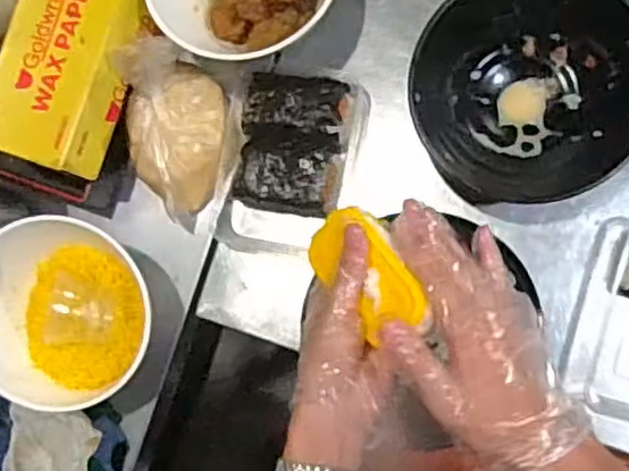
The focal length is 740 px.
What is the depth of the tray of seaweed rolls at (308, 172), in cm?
68.7
